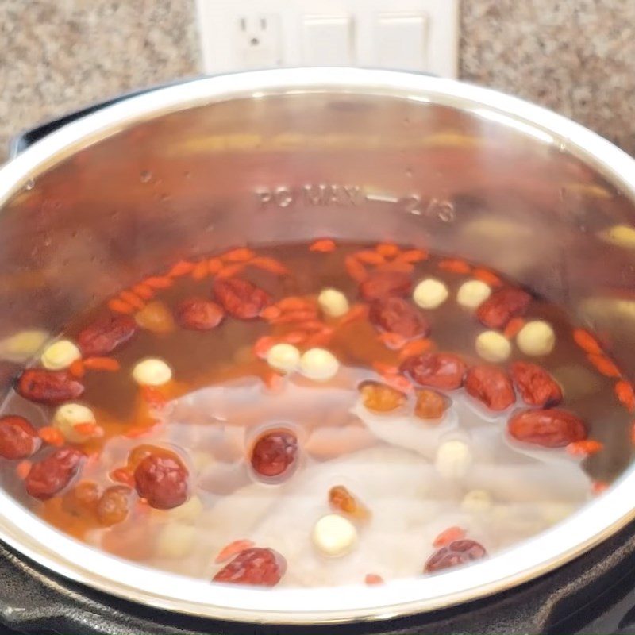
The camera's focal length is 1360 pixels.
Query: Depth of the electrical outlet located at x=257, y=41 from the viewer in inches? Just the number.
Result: 33.9
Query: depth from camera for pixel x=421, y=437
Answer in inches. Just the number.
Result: 31.1
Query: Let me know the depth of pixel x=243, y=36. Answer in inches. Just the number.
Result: 33.9
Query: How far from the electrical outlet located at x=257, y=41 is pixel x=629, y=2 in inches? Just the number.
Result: 9.1
